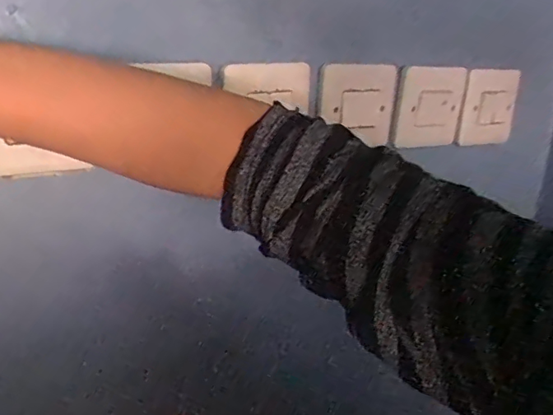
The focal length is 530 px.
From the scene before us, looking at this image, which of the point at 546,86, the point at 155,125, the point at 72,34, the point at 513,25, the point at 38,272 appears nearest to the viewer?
the point at 155,125

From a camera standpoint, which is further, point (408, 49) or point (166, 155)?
point (408, 49)

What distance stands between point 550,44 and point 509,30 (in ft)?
0.250

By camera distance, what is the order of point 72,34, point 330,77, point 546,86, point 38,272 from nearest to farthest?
point 72,34 → point 38,272 → point 330,77 → point 546,86

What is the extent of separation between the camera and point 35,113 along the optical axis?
292 millimetres

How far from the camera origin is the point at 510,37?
539mm

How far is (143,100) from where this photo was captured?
0.980 feet

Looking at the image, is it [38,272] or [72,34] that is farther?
[38,272]

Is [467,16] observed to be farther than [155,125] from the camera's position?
Yes

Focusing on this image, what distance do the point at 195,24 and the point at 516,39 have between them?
1.069ft

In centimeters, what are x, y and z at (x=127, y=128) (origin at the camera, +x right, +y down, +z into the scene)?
(-8.5, -4.5, 30.4)

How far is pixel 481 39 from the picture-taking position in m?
0.537

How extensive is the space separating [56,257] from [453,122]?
404 millimetres

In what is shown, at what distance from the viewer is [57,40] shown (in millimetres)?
372

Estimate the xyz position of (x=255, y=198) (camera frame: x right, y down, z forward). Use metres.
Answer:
(-0.013, -0.005, 0.318)

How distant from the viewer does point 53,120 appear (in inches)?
11.68

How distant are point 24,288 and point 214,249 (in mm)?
150

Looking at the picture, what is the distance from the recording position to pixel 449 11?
1.552 feet

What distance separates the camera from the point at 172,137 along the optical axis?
30.8 cm

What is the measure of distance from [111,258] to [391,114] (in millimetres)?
288

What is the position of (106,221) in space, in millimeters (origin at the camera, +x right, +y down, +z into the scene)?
(-132, 11, 414)

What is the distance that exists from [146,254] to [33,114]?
169mm

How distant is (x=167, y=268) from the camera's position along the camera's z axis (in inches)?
17.30
